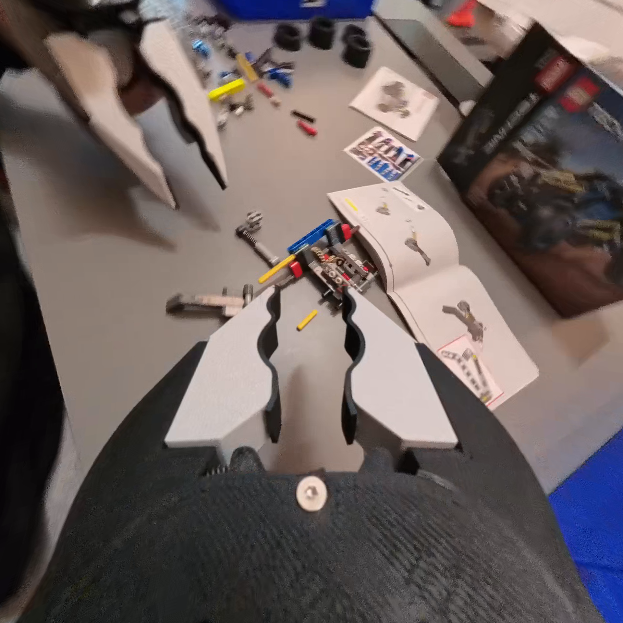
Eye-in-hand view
depth of the spot at (30, 140)
Answer in m. Return JSON.
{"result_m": 0.241}

depth of the worktop at (286, 175)
Answer in m. Return JSON.
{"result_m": 0.293}

depth of the spot at (7, 41)
Answer in m. Return JSON.
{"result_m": 0.175}

depth of the open booklet at (428, 279)
Answer in m. Return JSON.
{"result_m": 0.274}

depth of the spot at (10, 436)
Answer in m. Return JSON.
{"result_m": 0.168}

depth of the half-built model at (327, 259)
Answer in m. Return JSON.
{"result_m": 0.242}

